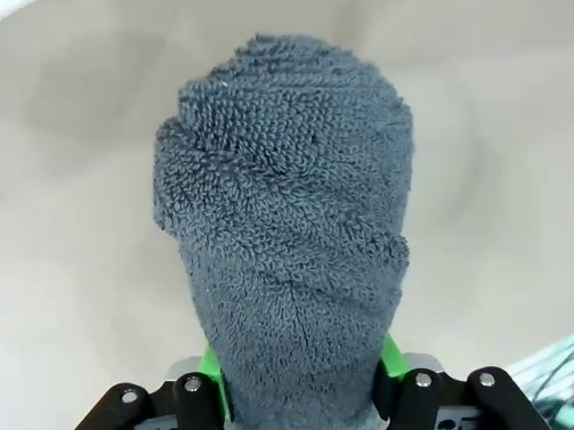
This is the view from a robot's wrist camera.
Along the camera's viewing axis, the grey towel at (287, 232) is 3.8 in out.
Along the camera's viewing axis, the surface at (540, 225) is 9.4 in out.
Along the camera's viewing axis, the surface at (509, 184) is 9.0 in out.
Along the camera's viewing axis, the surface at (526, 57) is 8.1 in out.
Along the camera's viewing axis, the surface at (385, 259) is 4.2 in out.
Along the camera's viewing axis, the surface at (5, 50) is 7.0 in out.
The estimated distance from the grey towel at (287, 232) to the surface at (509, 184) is 7.5 in.
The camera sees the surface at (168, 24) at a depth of 7.3 in.
